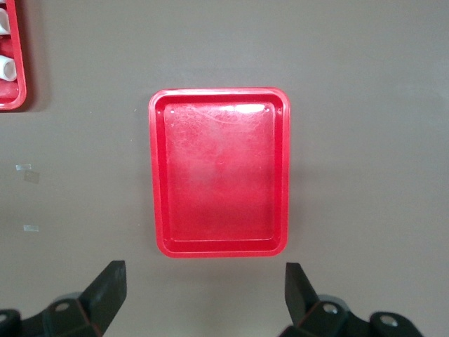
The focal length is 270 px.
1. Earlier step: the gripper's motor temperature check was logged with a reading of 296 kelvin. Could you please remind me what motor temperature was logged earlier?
296 kelvin
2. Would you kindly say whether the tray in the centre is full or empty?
The tray in the centre is empty.
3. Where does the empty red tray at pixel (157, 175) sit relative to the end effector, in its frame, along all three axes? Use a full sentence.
To bring the fingertips to the empty red tray at pixel (157, 175), the gripper must move 4.7 inches left, 0.2 inches up and 14.3 inches forward.
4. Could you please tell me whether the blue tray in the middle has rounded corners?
The tray in the middle does have rounded corners, but it is red rather than blue.
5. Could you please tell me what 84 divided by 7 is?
84 divided by 7 is 12.
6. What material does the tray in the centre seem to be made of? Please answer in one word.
Plastic
